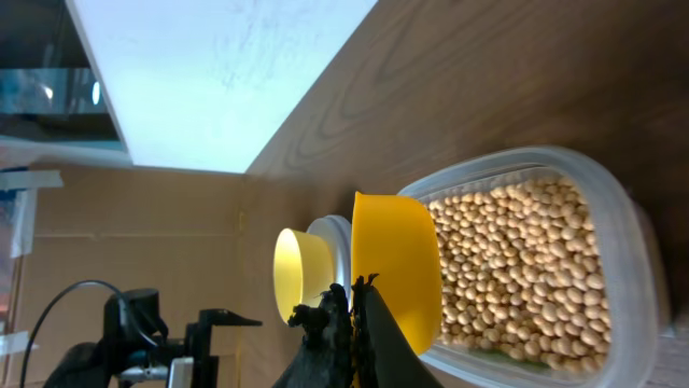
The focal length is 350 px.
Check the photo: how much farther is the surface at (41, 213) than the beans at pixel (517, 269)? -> ~80.8 cm
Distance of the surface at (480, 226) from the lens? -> ~21.1 cm
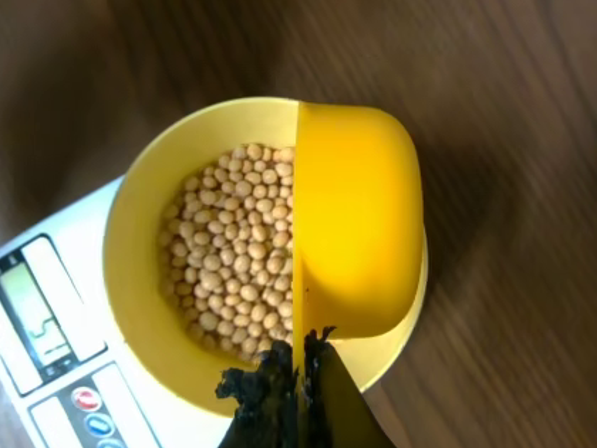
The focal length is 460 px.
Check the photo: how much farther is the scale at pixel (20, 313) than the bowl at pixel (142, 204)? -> ~5.4 cm
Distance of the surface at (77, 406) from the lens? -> ~23.0 cm
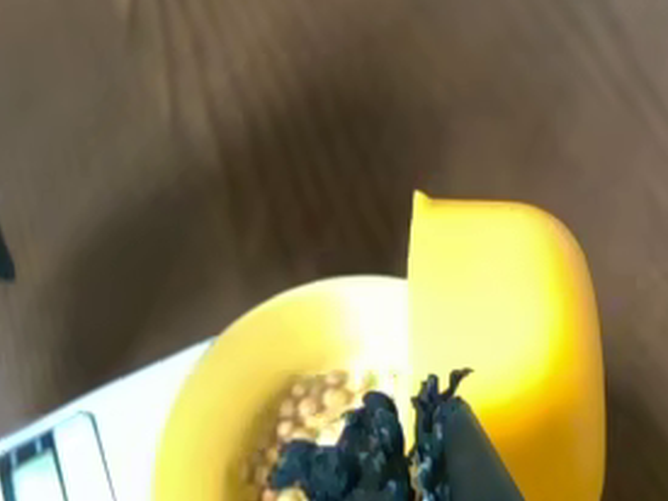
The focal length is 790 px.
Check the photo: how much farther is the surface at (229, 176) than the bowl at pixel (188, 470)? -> ~12.9 cm
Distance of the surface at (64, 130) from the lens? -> ~40.3 cm
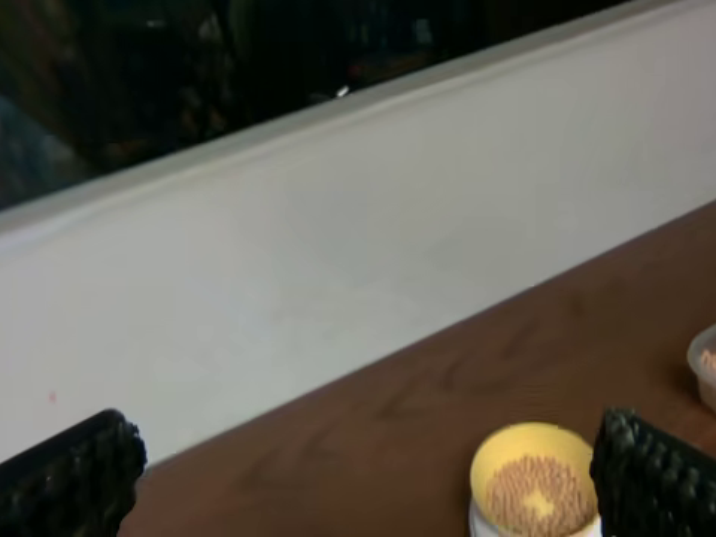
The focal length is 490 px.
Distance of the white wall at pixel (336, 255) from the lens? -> ~64.9 cm
